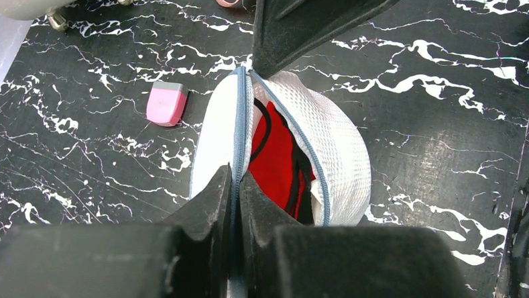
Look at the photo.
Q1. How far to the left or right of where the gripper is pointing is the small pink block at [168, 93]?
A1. 8.6 centimeters left

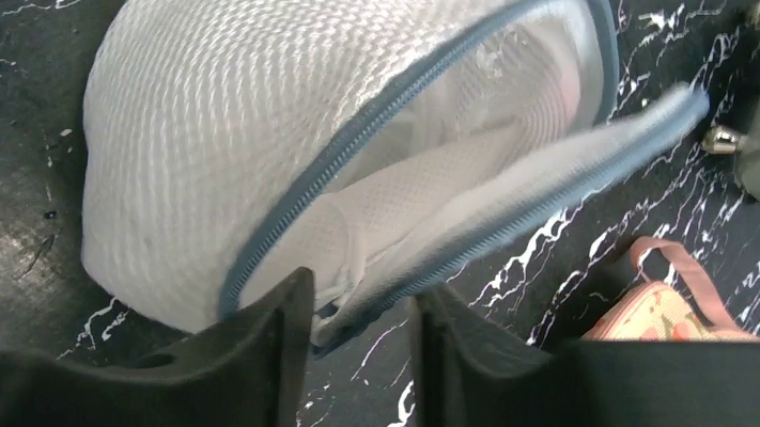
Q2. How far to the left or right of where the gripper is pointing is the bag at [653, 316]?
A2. 21.0 centimeters right

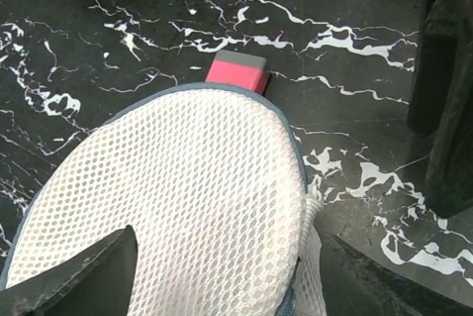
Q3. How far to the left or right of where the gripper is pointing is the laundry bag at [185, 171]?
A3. 2.0 centimeters left

